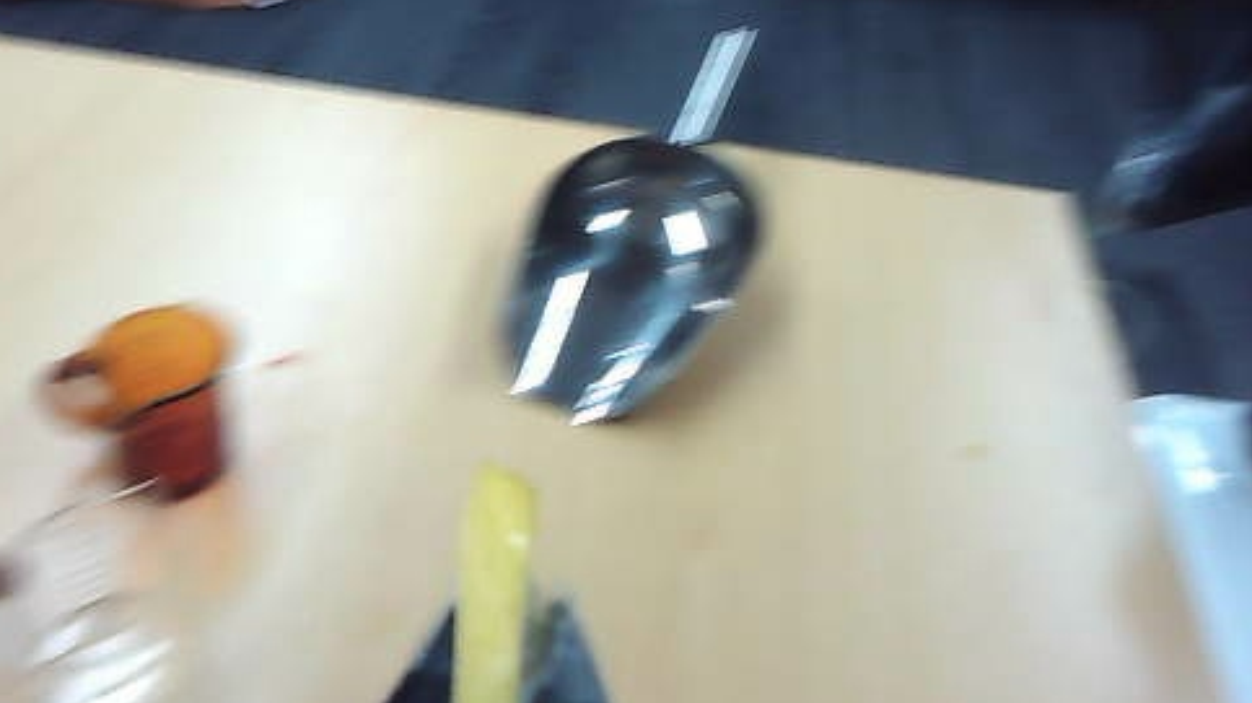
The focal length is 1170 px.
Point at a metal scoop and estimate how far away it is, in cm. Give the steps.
Position in the image: (649, 226)
Opposite edges: (555, 181), (748, 262)
Size in the image = √((748 − 555)² + (262 − 181)²) = 209 px
Real size ≈ 11.5 cm
Depth = focal length × real size ÷ size in the image = 1170 × 11.5 ÷ 209 = 64.4 cm
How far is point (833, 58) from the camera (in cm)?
252.1
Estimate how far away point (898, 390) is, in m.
0.600
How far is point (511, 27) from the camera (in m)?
2.505
